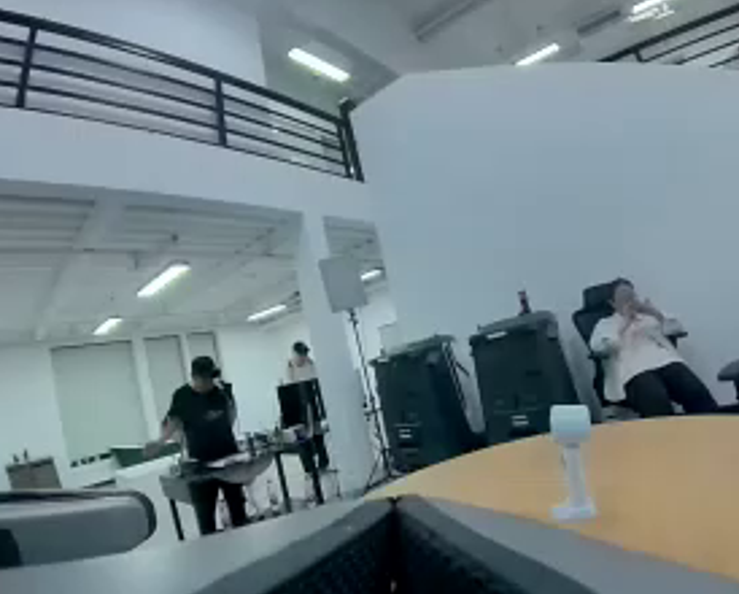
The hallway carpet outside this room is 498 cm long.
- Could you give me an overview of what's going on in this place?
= This is a bright, white-walled indoor space with a railed upper level and long ceiling lights. Two people are standing by tables on the left, while another leans back in a black office chair on the right. Two big dark cases stand against the wall, and a round-edged wooden table is in the foreground.
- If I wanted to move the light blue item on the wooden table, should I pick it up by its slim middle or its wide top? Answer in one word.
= Middle
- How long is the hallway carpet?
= The hallway carpet is 498 cm long.
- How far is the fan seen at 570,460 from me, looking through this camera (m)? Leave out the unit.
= 0.53
